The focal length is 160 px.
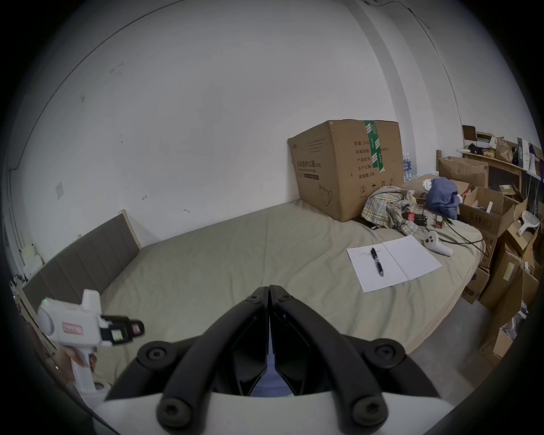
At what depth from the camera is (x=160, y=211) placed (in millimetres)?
1114

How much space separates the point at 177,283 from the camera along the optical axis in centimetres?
56.6

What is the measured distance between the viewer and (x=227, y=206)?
1228 millimetres

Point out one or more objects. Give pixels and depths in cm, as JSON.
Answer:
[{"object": "brown box", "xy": [347, 170], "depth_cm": 68.2}, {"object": "open notebook", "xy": [394, 262], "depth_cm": 41.0}, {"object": "pen", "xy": [376, 262], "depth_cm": 43.4}, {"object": "checked cloth", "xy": [389, 210], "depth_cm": 59.0}]

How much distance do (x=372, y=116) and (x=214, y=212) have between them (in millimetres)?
1746

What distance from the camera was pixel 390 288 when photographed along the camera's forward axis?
334 millimetres

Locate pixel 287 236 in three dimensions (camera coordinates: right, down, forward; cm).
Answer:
(7.4, 8.9, 75.8)

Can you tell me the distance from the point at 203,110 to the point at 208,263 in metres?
1.07

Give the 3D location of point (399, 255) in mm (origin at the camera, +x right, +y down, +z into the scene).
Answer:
(432, 126, 429)

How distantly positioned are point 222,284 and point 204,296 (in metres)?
0.08

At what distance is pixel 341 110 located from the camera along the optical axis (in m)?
1.13

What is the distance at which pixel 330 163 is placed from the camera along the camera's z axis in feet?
2.35

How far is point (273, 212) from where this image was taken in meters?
1.13

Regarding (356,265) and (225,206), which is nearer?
(356,265)

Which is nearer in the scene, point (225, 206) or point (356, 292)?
point (356, 292)

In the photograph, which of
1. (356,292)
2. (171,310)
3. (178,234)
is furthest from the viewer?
(178,234)

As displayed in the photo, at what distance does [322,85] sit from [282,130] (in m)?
0.58

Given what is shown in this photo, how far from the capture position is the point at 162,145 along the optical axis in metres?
0.97
